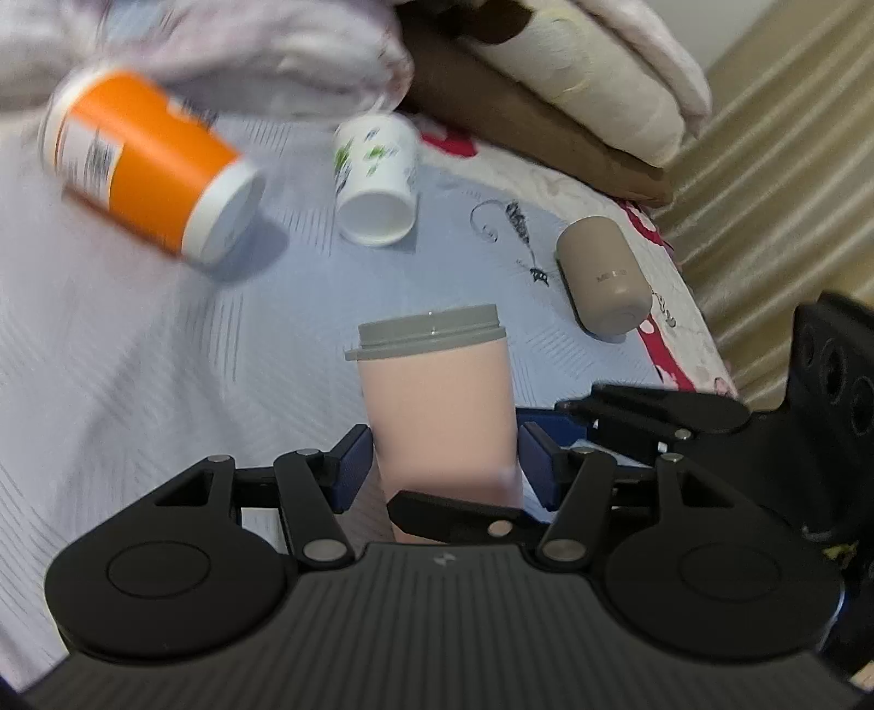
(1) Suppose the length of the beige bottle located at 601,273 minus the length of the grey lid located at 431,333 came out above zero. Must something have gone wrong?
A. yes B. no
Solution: B
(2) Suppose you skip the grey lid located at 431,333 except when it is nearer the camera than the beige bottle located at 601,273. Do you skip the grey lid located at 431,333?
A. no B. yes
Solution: A
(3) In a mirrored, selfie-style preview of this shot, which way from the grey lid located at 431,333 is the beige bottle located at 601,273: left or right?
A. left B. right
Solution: A
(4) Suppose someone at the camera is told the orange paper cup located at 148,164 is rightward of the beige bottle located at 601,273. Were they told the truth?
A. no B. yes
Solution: A
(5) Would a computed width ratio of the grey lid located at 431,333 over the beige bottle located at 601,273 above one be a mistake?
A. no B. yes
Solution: B
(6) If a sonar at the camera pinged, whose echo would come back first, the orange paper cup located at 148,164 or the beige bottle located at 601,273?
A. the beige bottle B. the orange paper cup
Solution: B
